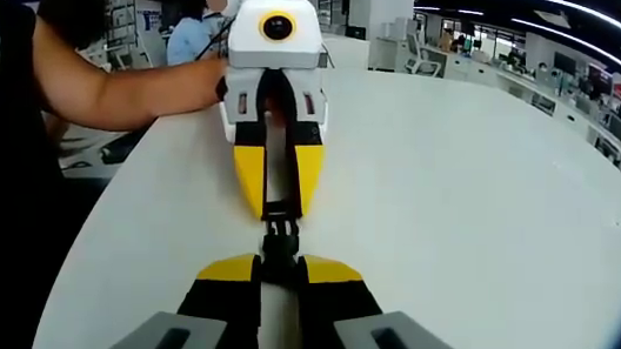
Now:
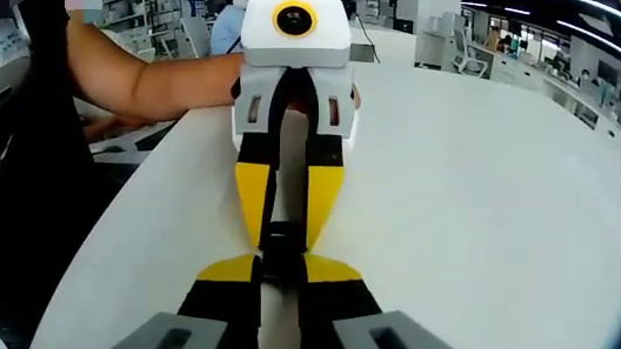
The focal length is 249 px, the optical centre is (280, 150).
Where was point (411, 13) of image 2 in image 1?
[363, 20]
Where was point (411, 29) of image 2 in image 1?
[363, 36]
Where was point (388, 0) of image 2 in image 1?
[341, 8]
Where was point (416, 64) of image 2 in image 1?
[370, 68]
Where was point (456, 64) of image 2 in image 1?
[409, 66]
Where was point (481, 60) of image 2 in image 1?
[434, 61]
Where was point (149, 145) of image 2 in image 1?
[115, 158]
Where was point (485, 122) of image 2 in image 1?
[443, 113]
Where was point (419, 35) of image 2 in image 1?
[371, 41]
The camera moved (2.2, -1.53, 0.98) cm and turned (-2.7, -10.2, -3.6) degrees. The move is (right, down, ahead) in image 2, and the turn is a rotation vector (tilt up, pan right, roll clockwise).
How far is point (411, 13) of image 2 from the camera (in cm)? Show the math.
Same point in image 1: (363, 20)
Lens distortion: too large to triangulate
Depth by eye ≈ 374.0 cm
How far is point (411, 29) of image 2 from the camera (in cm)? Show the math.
Same point in image 1: (363, 36)
Lens distortion: too large to triangulate
Depth by eye ≈ 383.8 cm
